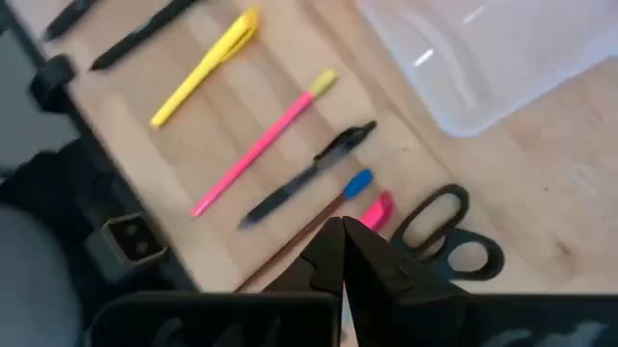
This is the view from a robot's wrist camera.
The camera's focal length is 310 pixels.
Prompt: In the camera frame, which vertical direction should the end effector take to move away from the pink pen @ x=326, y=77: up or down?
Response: Down.

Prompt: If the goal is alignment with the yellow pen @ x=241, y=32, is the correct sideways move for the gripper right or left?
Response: Left.

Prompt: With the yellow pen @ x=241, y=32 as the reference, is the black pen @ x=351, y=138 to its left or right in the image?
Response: Right.

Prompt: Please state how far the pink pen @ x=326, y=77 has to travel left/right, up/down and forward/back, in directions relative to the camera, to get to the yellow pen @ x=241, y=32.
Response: 69 mm left / 42 mm up / 12 mm forward.

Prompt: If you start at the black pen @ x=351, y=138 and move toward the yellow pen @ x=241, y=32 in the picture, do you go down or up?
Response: Up.

